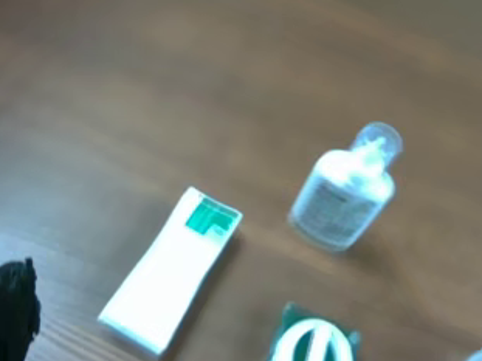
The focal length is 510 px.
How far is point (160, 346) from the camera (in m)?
0.351
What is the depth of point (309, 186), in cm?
42.2
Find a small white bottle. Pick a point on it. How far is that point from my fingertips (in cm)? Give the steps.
Where the fingertips would meet: at (279, 287), depth ≈ 9.5 cm
Small white bottle: at (349, 188), depth ≈ 38.2 cm
Forward = object depth - fingertip depth = 38.2 - 9.5 = 28.7 cm
Right of the fingertips ≈ 5.0 cm
Down from the fingertips ≈ 2.6 cm
Total distance = sqrt(forward^2 + right^2 + down^2) = sqrt(28.7^2 + 5.0^2 + 2.6^2) = 29.2 cm
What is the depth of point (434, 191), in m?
0.518
